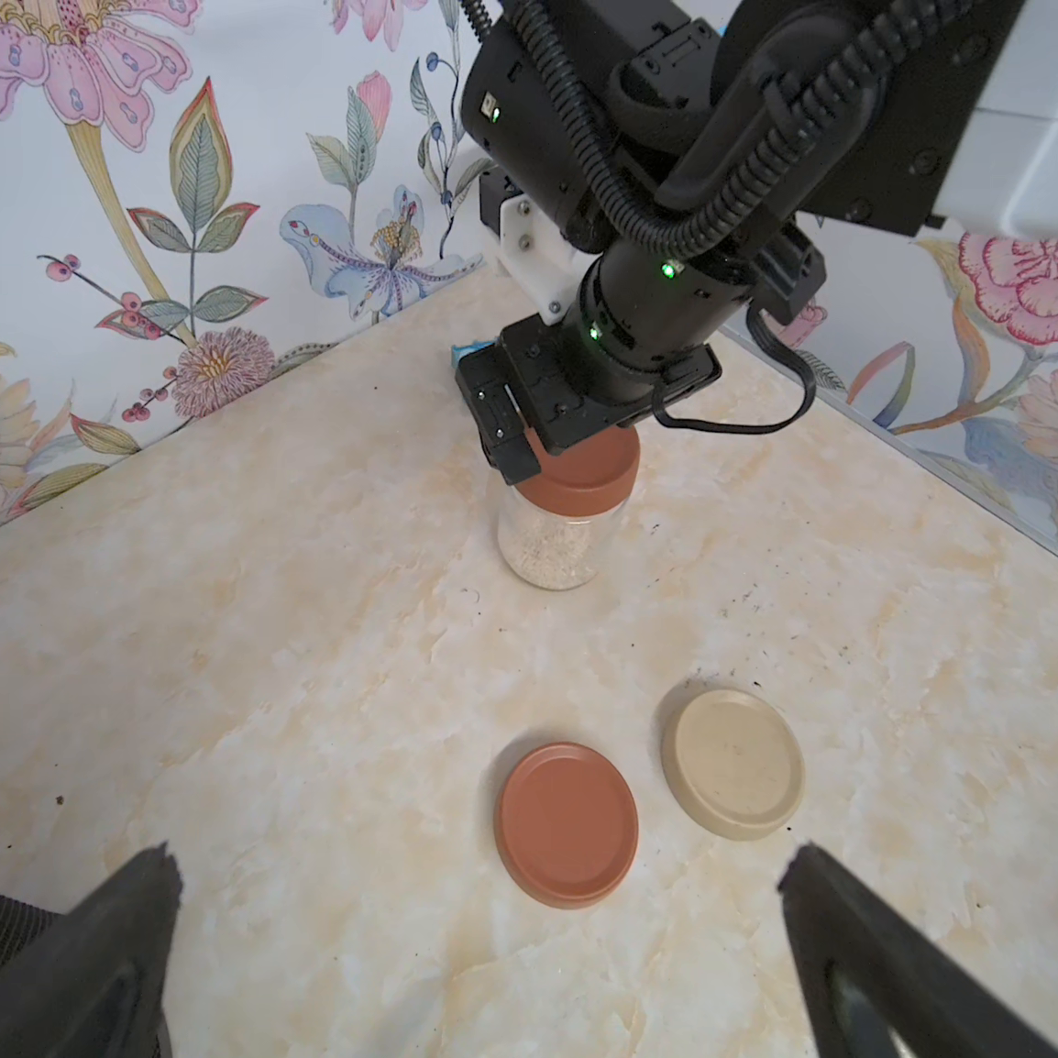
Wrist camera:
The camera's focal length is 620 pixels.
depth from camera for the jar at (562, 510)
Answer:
36.8cm
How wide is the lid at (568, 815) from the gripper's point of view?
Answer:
8.0cm
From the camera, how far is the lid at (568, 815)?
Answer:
35.6cm
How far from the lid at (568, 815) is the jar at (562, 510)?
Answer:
16.6cm
